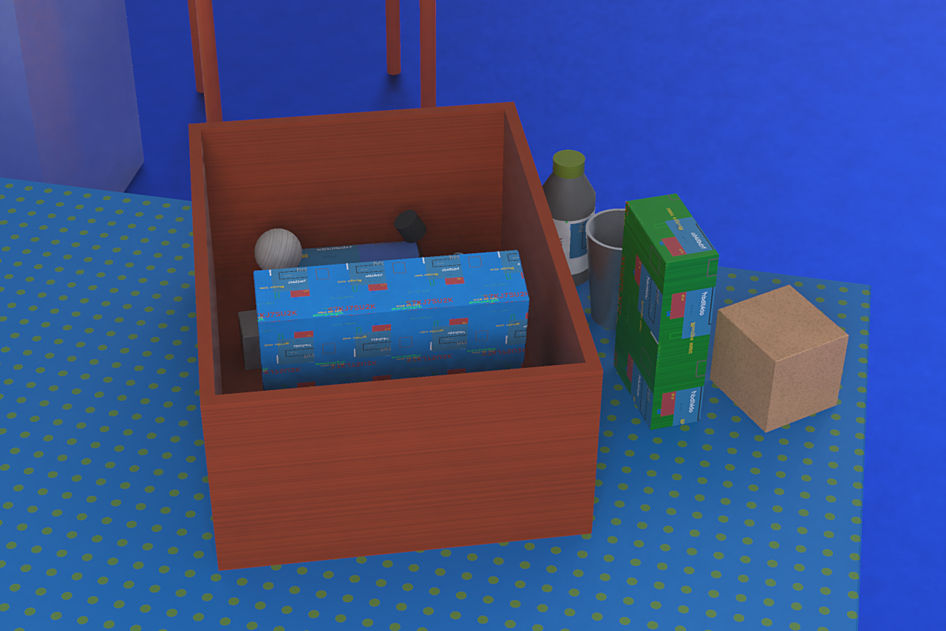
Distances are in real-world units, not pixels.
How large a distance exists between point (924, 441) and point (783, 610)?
1363 mm

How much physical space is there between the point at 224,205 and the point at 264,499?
390 millimetres

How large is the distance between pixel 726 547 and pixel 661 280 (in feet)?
0.727

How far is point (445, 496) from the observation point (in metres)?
1.374

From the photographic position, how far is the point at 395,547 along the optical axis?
4.591 feet

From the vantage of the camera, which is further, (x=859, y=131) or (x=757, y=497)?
(x=859, y=131)

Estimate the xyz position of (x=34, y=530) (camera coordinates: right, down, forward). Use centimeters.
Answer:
(-35.4, 17.4, 141.9)

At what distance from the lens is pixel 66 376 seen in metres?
1.576

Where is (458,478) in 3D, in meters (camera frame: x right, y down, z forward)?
(-0.011, 0.126, 1.365)

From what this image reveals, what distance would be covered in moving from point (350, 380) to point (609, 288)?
0.288 m

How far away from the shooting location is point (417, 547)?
140.3cm

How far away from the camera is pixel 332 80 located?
3493 millimetres

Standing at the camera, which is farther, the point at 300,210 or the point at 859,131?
the point at 859,131

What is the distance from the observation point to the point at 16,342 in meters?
1.614

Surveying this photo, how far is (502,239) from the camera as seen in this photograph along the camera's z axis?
1707mm

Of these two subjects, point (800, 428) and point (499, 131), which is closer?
point (800, 428)

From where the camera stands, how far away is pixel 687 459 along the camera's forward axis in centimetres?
149.5
